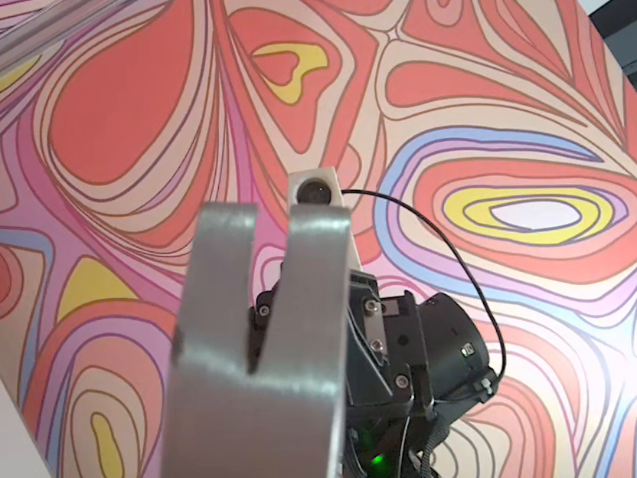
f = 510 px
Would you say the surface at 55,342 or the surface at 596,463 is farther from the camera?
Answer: surface at 596,463
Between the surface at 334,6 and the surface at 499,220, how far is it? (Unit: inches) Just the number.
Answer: 14.6
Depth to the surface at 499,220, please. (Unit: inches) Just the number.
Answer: 30.5
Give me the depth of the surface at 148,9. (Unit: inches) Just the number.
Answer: 27.9
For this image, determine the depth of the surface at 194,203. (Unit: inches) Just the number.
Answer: 27.8
